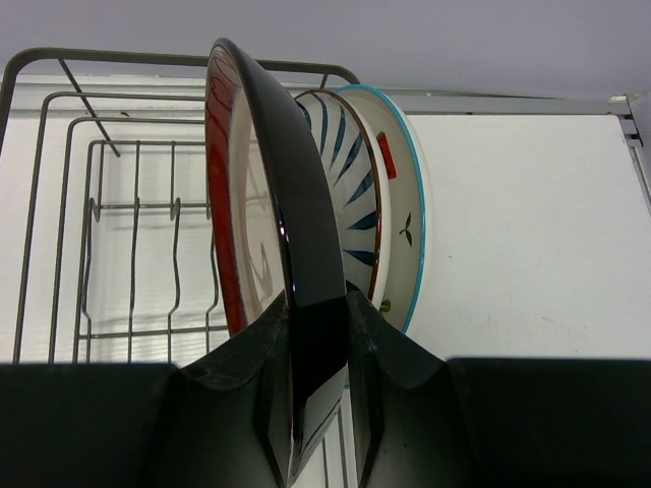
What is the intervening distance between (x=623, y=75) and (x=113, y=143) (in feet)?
1.939

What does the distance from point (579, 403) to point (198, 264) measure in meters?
0.358

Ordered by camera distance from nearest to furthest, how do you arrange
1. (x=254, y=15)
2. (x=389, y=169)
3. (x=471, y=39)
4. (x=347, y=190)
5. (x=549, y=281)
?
(x=389, y=169), (x=347, y=190), (x=254, y=15), (x=471, y=39), (x=549, y=281)

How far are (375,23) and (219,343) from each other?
32.0 centimetres

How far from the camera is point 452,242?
0.419 m

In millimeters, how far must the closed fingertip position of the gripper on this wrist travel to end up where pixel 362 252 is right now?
63

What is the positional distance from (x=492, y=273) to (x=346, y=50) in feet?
0.896

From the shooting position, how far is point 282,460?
8.7cm

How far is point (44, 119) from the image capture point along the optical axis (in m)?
0.313

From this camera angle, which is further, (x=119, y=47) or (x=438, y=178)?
(x=438, y=178)

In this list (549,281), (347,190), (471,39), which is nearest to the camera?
(347,190)

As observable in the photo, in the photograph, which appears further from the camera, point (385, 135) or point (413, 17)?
point (413, 17)

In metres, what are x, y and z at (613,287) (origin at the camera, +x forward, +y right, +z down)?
(0.441, 0.325, 0.050)

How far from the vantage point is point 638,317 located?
17.20 inches

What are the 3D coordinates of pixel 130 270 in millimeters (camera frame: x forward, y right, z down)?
(351, -168, 25)

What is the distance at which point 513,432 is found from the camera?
3.0 cm

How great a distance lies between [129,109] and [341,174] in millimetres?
265

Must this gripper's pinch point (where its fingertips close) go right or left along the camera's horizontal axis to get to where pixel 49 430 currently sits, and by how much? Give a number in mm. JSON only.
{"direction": "left", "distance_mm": 21}

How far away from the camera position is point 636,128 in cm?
52.2

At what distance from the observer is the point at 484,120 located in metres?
0.470

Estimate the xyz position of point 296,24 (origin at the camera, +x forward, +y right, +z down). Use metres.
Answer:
(0.355, -0.023, -0.194)

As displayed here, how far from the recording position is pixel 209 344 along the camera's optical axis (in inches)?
13.65

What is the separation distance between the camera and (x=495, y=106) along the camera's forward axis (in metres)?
0.487

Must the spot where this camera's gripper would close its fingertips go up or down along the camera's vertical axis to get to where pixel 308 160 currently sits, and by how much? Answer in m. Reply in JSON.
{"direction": "up", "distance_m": 0.048}

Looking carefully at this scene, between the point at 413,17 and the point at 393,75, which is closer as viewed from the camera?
the point at 413,17

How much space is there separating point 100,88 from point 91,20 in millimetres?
73

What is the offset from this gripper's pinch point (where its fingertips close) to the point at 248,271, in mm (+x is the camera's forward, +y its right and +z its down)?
(115, -48, -1)
